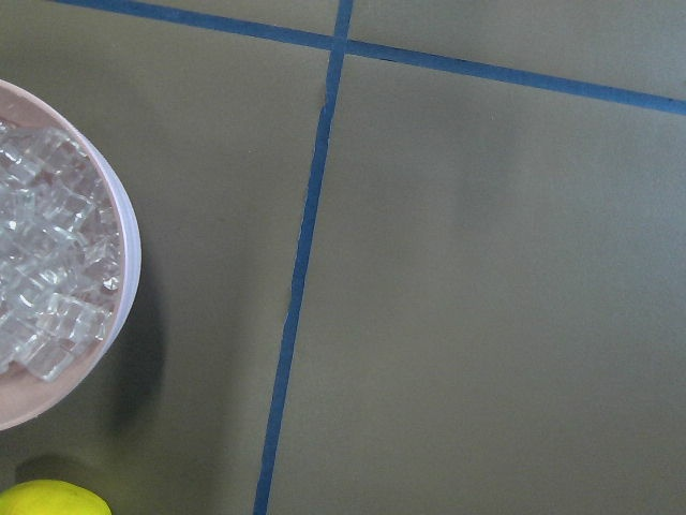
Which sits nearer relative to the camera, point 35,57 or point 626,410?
point 35,57

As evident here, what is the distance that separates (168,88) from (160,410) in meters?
0.239

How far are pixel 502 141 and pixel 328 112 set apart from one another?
0.130 meters

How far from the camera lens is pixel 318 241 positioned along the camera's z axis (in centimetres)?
37.0

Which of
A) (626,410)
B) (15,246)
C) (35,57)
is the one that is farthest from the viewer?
(626,410)

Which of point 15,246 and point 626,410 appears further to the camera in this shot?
point 626,410

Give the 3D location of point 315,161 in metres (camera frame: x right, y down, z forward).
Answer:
(-0.021, -0.070, 0.366)

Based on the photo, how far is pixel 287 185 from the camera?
1.203 ft

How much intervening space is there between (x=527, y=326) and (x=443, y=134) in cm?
15.8

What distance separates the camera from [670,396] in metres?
0.382

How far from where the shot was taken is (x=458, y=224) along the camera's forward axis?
0.371m

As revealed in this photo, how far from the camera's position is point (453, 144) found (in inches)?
14.44

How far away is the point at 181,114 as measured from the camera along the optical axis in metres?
0.362

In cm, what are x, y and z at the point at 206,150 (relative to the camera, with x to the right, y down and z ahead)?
(-10.1, -7.7, 36.4)

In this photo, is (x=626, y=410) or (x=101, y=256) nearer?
(x=101, y=256)

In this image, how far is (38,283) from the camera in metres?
0.309

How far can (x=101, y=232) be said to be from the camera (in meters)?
0.312

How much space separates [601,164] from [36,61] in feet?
1.383

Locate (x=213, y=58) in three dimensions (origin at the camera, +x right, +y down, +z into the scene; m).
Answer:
(-0.095, -0.143, 0.360)

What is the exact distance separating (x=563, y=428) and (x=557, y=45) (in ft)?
0.946

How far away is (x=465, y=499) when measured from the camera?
383mm

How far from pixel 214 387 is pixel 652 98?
392 millimetres

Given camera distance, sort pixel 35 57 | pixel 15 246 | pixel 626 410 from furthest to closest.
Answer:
1. pixel 626 410
2. pixel 35 57
3. pixel 15 246
